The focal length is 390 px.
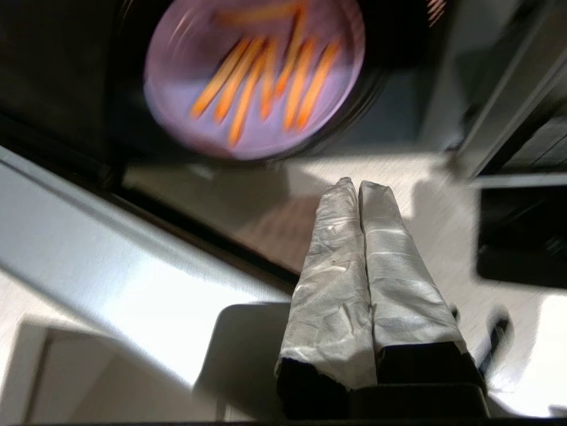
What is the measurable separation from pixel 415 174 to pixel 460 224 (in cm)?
6.8

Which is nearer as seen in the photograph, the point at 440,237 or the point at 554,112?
the point at 554,112

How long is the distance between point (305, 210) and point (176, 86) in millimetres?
173

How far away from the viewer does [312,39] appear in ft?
1.185

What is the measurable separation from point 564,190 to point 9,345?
611mm

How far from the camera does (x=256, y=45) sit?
376 millimetres

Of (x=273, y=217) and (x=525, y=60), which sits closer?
(x=525, y=60)

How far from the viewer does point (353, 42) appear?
340 millimetres

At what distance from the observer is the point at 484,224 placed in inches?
14.14

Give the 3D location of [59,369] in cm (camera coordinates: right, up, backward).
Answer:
(-26.2, -18.4, -47.2)

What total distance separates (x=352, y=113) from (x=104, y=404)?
415 mm

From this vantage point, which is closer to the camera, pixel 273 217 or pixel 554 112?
pixel 554 112

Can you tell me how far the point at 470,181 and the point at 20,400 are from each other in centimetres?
54.4

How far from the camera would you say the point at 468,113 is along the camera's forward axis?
0.919ft

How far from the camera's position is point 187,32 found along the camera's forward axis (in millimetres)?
387

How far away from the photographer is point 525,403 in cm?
32.0

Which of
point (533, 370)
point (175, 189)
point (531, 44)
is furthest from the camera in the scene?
point (175, 189)

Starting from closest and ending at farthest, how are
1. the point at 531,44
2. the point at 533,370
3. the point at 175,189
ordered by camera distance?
the point at 531,44, the point at 533,370, the point at 175,189

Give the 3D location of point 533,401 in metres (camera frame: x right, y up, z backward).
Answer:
(0.224, -0.169, -0.320)

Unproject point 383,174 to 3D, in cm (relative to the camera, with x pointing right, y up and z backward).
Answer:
(10.5, 4.0, -39.5)

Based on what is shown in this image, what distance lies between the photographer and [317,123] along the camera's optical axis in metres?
0.335

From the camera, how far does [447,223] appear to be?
0.369 m

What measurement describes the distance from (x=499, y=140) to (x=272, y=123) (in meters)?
0.190
